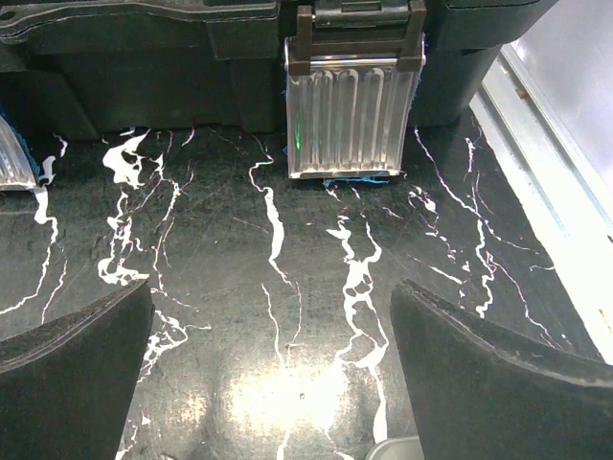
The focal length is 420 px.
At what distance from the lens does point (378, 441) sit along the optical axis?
193 millimetres

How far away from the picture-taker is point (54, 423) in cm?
7.9

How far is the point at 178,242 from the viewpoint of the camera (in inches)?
9.43

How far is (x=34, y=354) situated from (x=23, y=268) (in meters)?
0.188

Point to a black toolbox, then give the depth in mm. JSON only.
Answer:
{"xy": [157, 77], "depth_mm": 227}

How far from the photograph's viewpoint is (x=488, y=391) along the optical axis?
84 mm

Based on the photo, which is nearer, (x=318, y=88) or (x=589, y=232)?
(x=318, y=88)

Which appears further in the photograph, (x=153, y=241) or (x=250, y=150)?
(x=250, y=150)

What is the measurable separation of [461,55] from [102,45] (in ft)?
0.575

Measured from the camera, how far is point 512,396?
0.075 m

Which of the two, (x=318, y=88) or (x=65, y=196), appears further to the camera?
(x=65, y=196)

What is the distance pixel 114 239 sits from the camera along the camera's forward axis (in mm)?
239

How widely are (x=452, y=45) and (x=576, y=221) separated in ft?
0.455

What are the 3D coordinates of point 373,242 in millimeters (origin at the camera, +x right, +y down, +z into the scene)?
(38, 8, 243)

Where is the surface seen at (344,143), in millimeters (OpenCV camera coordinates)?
(21, -49, 237)

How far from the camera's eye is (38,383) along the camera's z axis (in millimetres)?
74

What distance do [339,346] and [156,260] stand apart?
0.372ft

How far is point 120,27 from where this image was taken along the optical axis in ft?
0.583
